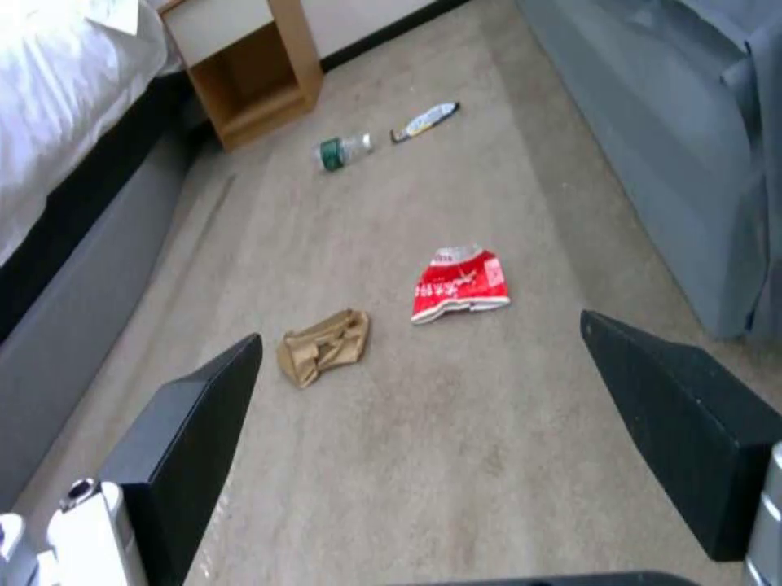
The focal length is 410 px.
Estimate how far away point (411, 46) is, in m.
1.56
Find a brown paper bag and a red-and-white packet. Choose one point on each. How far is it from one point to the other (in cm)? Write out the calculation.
Brown paper bag: pixel (330, 344), depth: about 70.7 cm
Red-and-white packet: pixel (463, 279), depth: about 68.6 cm
Offset in the image plane: about 24.3 cm
Depth offset = 70.7 - 68.6 = 2.1 cm
Distance = sqrt(offset in the image plane^2 + depth offset^2) = sqrt(24.3^2 + 2.1^2) = 24.4 cm
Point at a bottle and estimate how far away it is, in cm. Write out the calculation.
Position in the image: (332, 153)
Edge pixels: (317, 161), (370, 137)
Apparent size = sqrt((370 - 317)^2 + (161 - 137)^2) = 58 px
Physical size: about 16.0 cm
Distance from the camera = focal length * physical size / apparent size = 410 * 16.0 / 58 = 113.1 cm
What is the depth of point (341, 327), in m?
0.70
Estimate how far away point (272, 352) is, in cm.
80.1
